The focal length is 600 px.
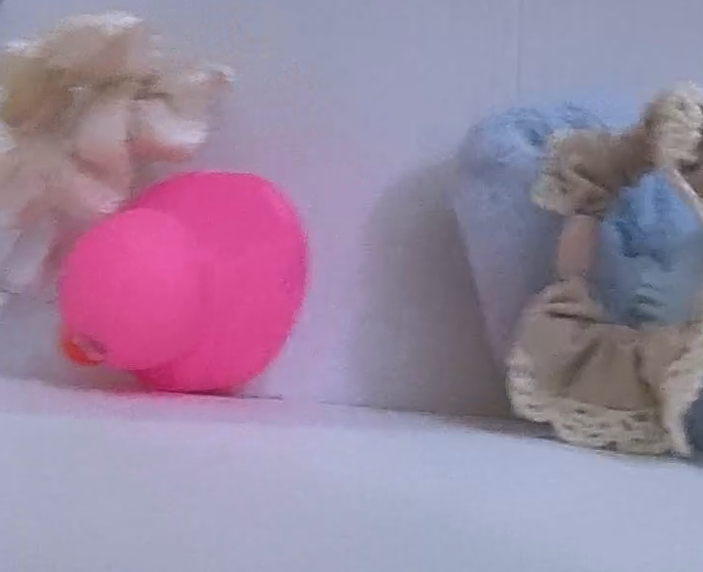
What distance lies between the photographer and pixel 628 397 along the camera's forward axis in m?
0.08

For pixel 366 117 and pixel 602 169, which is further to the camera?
pixel 366 117

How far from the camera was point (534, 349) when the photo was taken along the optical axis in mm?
94

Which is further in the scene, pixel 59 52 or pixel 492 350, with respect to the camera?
pixel 492 350

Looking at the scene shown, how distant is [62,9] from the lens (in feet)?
0.50

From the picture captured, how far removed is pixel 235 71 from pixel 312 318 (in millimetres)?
67

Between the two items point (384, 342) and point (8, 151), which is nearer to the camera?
point (8, 151)

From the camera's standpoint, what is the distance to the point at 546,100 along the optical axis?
141 millimetres

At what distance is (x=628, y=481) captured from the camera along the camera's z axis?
0.209ft

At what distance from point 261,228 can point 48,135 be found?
46 mm

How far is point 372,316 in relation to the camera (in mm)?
129

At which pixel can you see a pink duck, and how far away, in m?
(186,284), 0.102 m

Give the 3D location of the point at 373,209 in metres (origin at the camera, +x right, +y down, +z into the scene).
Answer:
(0.005, -0.017, 0.135)

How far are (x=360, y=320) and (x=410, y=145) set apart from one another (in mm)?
43

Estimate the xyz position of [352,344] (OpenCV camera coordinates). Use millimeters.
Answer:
(0, 12, 128)

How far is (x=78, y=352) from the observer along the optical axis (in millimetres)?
103

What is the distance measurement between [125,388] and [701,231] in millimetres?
106

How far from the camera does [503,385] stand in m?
0.12
